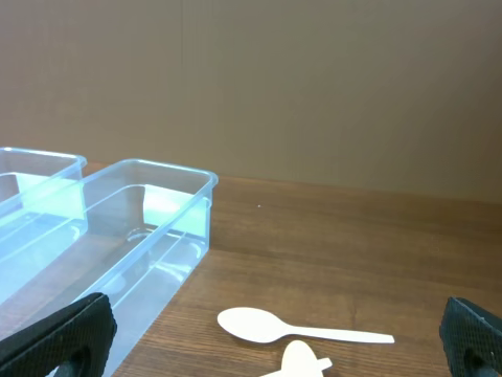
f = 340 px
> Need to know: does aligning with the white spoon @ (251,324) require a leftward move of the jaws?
Yes.
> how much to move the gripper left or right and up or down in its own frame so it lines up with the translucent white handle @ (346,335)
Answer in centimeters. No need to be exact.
7 right, 19 down
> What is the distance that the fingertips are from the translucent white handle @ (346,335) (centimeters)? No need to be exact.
26
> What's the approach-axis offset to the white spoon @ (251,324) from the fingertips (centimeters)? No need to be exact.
16
